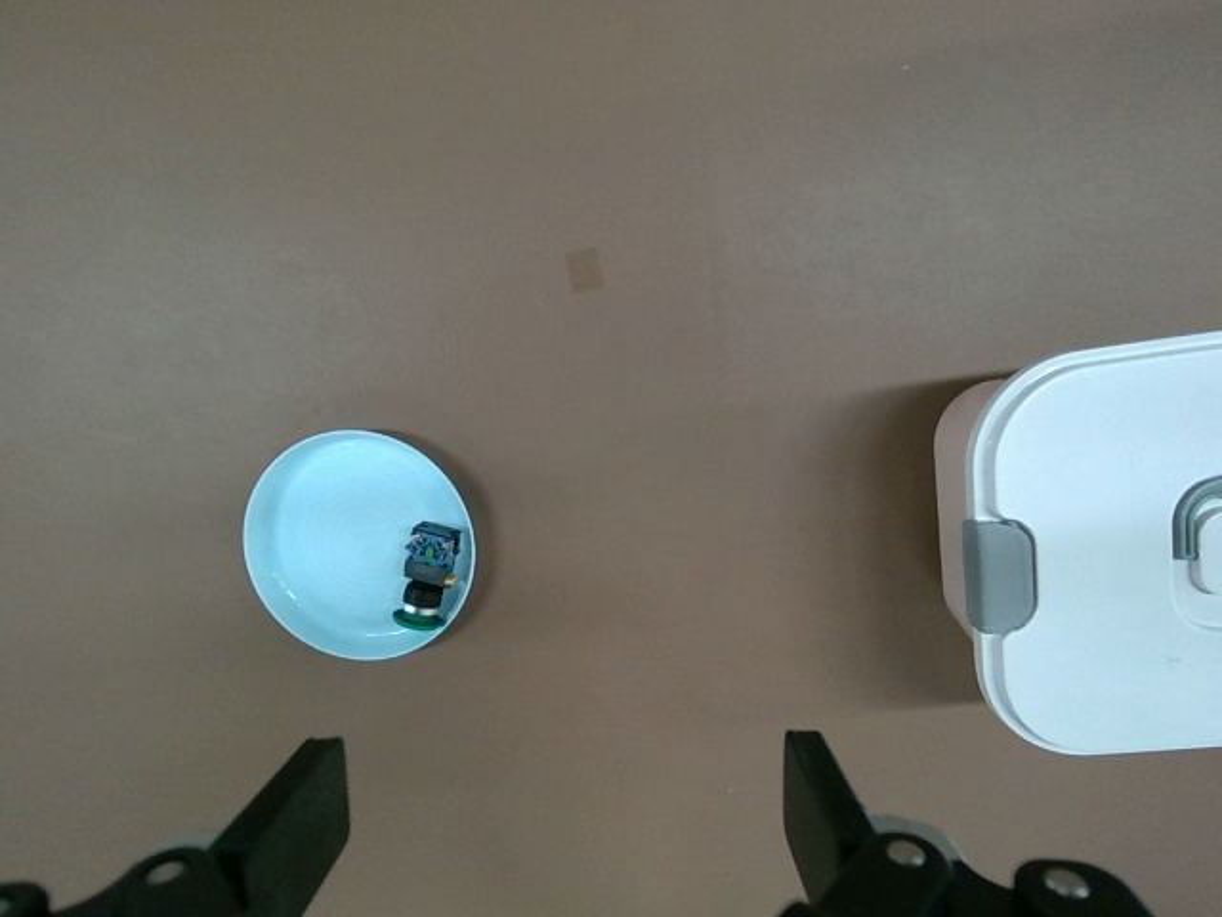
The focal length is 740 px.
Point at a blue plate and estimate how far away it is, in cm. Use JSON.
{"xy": [337, 505], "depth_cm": 58.8}
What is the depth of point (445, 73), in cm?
53.3
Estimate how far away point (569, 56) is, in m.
0.526
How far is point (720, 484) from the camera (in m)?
0.568
